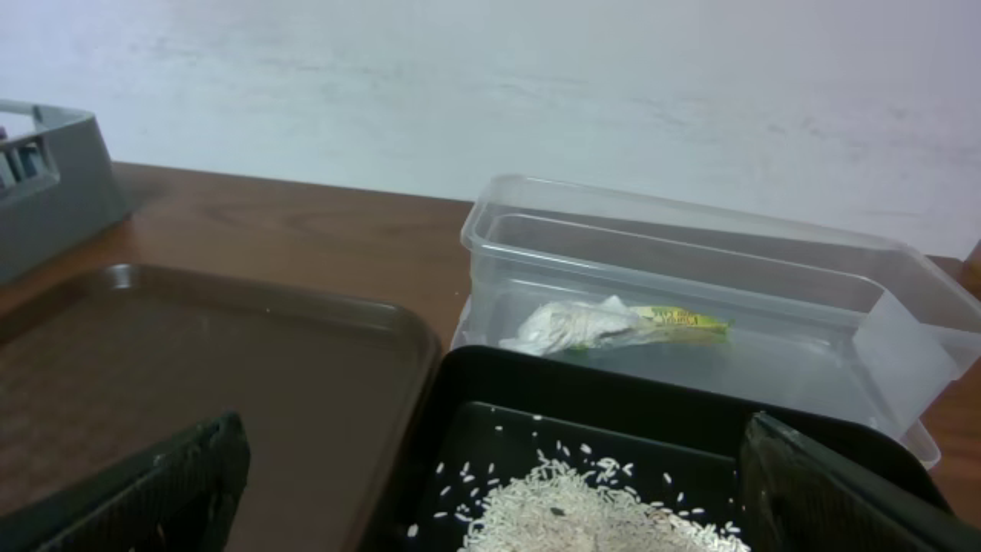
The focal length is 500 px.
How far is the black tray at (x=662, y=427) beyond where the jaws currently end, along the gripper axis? Approx. 6.6 inches.
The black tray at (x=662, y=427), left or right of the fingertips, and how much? Right: 4.3 inches.
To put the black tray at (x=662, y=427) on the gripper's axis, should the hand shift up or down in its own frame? Down.
